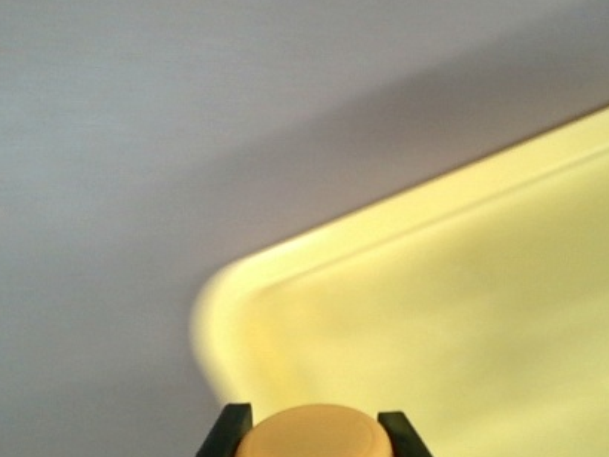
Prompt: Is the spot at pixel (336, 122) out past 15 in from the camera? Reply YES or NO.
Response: NO

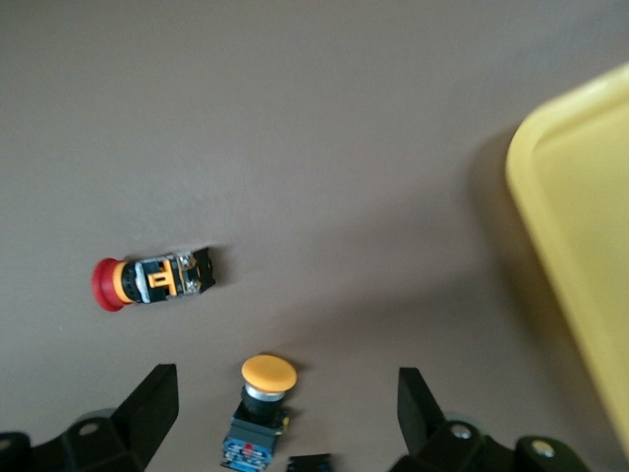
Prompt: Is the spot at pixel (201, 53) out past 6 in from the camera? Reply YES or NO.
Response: YES

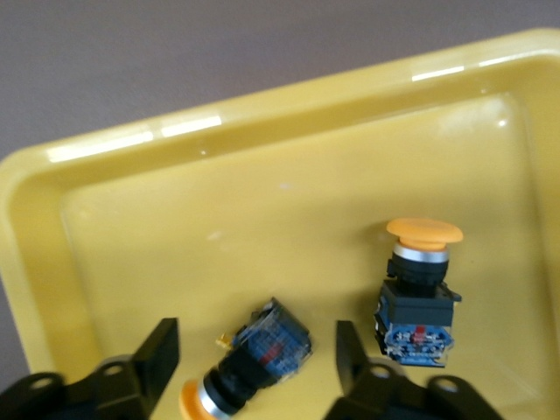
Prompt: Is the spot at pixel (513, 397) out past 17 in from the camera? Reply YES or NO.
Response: NO

